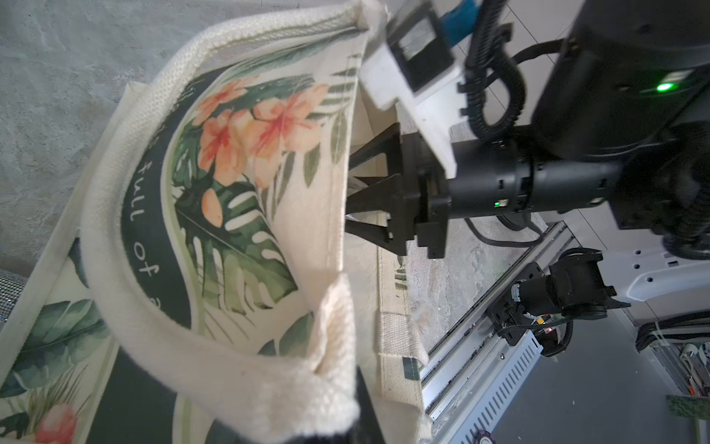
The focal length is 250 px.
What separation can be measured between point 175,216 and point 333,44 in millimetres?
123

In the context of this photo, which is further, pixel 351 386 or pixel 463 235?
pixel 463 235

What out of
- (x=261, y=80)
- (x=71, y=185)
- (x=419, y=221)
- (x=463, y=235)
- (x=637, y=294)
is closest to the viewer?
(x=261, y=80)

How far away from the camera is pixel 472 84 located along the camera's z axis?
5.27 inches

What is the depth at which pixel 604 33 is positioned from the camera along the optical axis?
0.111 meters

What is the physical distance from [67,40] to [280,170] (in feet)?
1.511

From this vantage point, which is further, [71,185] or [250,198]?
[71,185]

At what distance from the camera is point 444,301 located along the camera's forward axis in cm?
42.5

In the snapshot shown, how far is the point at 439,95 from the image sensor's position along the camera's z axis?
0.453 ft

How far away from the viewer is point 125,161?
0.154 m

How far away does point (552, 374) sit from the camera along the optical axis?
457 mm

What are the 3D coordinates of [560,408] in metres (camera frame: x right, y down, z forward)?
(0.379, 0.292, 0.436)

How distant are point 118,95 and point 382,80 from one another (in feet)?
1.292

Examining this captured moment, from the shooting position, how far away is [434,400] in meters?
0.358

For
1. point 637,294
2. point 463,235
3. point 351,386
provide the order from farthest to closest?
point 463,235, point 637,294, point 351,386

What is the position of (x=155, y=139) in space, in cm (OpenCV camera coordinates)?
(-12.1, -5.5, 15.8)

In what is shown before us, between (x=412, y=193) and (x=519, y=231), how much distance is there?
54.5 cm

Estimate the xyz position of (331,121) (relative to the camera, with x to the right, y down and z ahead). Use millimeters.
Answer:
(-6, -45, 108)

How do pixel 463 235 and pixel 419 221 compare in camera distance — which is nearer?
pixel 419 221

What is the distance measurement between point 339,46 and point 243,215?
0.094 meters

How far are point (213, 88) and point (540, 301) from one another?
544mm

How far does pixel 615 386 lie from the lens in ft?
1.670

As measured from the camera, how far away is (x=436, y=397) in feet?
1.181
